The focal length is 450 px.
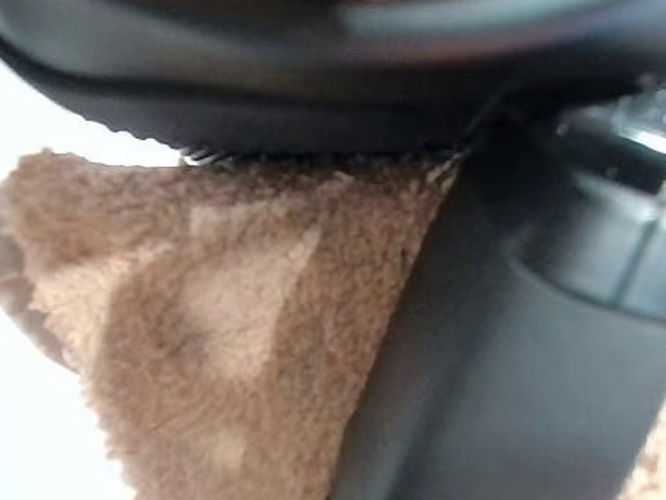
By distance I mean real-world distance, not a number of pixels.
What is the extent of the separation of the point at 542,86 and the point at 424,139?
0.059 feet

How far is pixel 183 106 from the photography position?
0.223 ft

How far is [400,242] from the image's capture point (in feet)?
0.259

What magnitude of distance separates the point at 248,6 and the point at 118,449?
0.078m

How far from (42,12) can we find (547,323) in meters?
0.076

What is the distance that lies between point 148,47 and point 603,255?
64mm

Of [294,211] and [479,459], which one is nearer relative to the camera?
[479,459]

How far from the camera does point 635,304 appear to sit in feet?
0.189

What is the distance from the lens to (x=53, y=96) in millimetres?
72

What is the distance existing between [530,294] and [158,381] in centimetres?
6.8

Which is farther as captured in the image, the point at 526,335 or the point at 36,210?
the point at 36,210

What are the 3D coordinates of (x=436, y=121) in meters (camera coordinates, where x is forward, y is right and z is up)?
(0.065, 0.015, 0.018)

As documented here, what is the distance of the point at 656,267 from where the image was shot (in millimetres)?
58

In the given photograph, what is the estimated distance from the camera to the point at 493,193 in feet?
0.207

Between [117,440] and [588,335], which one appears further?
[117,440]

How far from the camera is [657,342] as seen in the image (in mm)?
60

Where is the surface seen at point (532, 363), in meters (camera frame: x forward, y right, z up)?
(0.062, 0.029, -0.016)

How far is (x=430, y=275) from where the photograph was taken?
0.072 m

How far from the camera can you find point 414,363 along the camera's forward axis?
7.2 cm

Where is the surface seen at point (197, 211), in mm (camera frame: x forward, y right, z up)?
(91, -27, 7)

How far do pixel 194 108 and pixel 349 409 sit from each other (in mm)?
59
